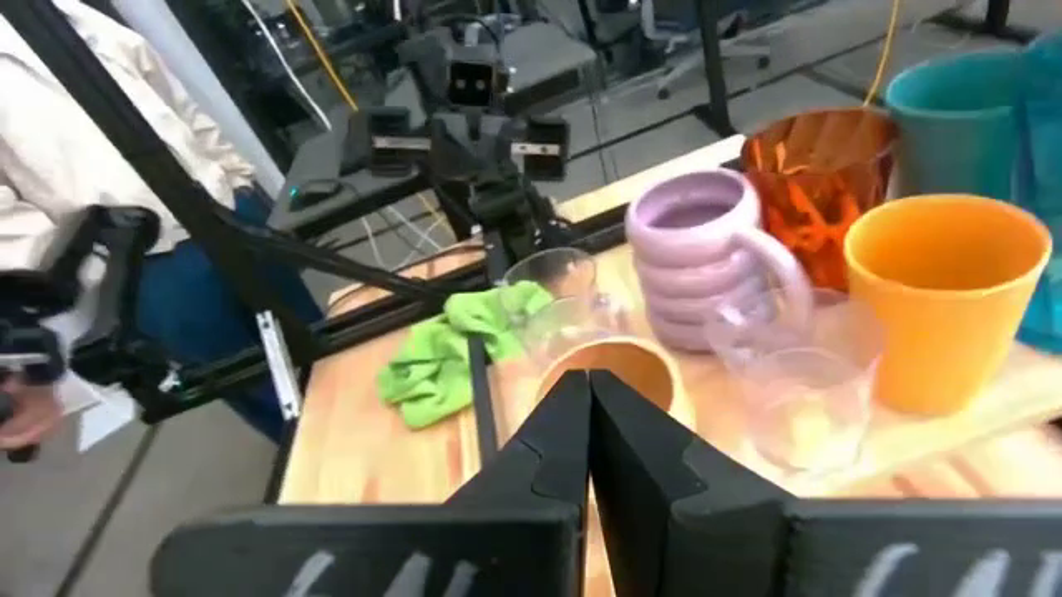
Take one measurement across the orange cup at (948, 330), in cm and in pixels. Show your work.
Real size: about 11.7 cm
Endpoints: (948, 194), (948, 413)
Apparent size = 413 - 194 = 219 px
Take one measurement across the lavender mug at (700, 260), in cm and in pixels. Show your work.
Real size: about 8.7 cm
Endpoints: (641, 280), (772, 238)
Apparent size = sqrt((772 - 641)^2 + (280 - 238)^2) = 138 px
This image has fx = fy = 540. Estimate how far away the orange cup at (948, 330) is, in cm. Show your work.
Depth = focal length * real size / apparent size = 540 * 11.7 / 219 = 28.8 cm
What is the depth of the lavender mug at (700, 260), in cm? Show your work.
Depth = focal length * real size / apparent size = 540 * 8.7 / 138 = 34.0 cm
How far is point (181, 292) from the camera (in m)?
1.214
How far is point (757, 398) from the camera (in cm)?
29.8
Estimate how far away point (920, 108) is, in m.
0.337
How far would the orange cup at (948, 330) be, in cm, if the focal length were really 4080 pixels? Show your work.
Depth = focal length * real size / apparent size = 4080 * 11.7 / 219 = 218.0 cm
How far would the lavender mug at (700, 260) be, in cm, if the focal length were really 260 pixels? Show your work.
Depth = focal length * real size / apparent size = 260 * 8.7 / 138 = 16.4 cm
